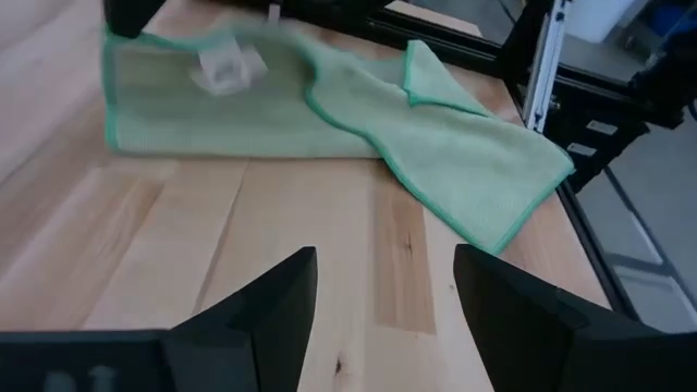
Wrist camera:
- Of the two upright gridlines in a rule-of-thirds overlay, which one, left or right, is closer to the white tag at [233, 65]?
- Left
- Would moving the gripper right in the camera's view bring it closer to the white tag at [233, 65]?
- No
